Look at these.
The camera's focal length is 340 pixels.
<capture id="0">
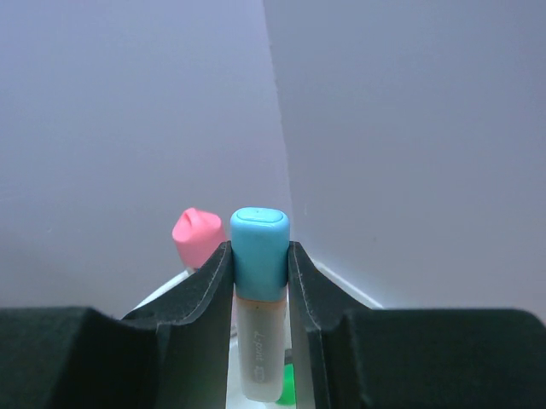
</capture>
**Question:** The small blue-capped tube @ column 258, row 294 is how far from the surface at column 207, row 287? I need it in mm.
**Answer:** Best guess: 51 mm.

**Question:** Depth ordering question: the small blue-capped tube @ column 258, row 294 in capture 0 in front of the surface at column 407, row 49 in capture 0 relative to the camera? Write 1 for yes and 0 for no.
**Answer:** 1

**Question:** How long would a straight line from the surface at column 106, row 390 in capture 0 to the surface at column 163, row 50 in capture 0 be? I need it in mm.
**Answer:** Best guess: 505 mm.

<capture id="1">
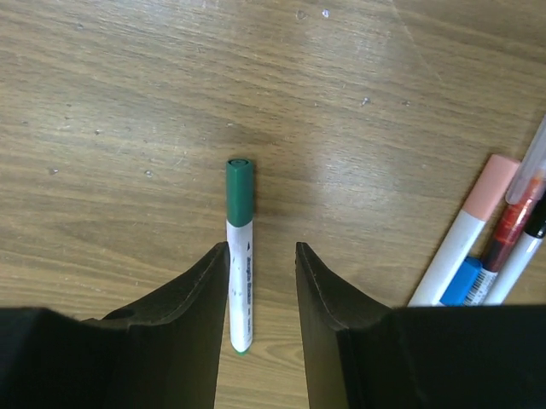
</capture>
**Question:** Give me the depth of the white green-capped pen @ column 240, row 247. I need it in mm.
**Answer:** It's 167 mm away.

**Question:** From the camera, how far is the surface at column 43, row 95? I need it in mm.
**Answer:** It's roughly 141 mm from the lens.

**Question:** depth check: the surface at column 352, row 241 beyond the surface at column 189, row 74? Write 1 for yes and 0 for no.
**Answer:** 1

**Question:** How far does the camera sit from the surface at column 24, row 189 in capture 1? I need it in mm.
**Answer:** I'd estimate 161 mm.

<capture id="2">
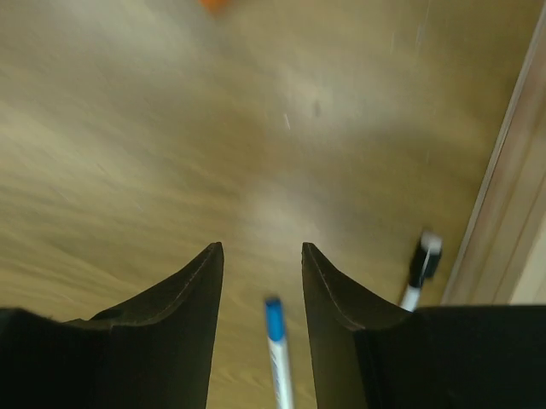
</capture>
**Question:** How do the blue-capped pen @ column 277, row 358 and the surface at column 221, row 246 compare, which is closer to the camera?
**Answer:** The surface at column 221, row 246, it seems.

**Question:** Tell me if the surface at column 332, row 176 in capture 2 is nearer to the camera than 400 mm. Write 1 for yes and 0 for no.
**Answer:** 1

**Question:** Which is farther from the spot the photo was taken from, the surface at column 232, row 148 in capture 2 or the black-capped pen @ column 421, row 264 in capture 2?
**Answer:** The black-capped pen @ column 421, row 264 in capture 2, I'd say.

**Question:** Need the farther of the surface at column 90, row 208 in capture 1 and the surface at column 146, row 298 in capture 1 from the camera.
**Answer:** The surface at column 90, row 208 in capture 1, by depth.

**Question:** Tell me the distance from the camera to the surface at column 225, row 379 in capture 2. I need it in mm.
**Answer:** About 262 mm.

